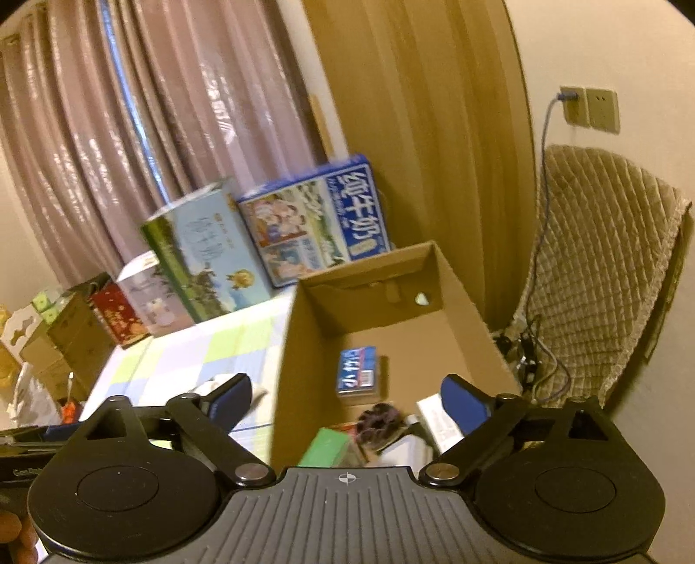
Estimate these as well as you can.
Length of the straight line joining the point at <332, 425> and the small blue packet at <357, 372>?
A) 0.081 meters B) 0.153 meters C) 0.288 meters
A) 0.081 meters
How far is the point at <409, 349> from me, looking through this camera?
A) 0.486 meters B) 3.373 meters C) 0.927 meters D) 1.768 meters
A) 0.486 meters
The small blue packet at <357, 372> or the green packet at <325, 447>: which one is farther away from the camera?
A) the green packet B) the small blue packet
B) the small blue packet
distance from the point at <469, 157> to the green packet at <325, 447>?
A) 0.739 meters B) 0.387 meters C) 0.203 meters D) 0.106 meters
A) 0.739 meters
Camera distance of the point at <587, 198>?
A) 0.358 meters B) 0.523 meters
B) 0.523 meters
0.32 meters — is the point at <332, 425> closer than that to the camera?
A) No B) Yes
A) No
